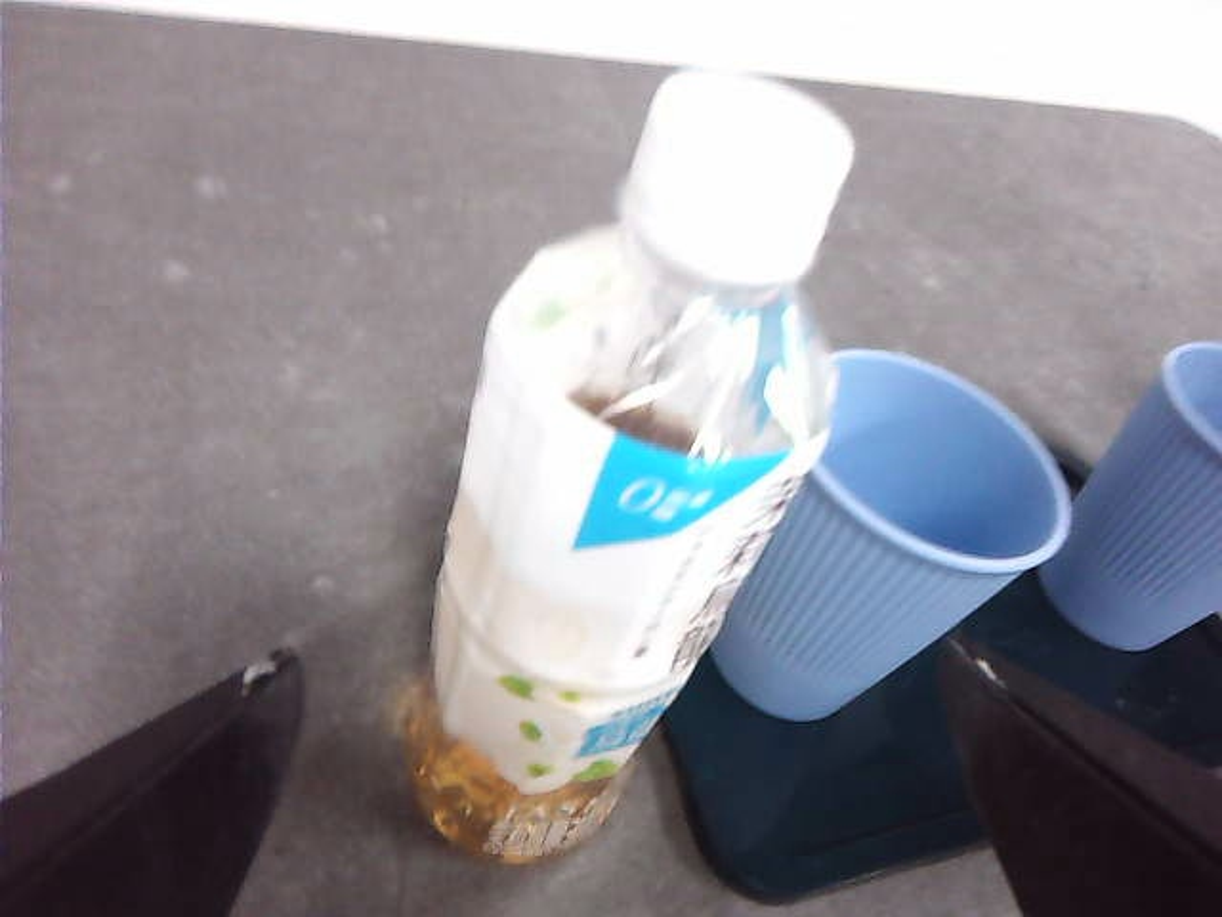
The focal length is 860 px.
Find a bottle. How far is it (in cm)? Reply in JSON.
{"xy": [652, 405], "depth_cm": 13.3}
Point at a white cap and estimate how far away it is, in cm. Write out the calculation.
Position in the image: (739, 167)
Opposite edges: (638, 145), (832, 210)
Size in pixels = √((832 − 638)² + (210 − 145)²) = 205 px
Physical size ≈ 3.0 cm
Distance from the camera = focal length × physical size ÷ size in pixels = 860 × 3.0 ÷ 205 = 12.6 cm
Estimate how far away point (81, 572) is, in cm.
27.8
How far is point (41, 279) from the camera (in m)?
0.36
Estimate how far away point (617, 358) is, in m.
0.13
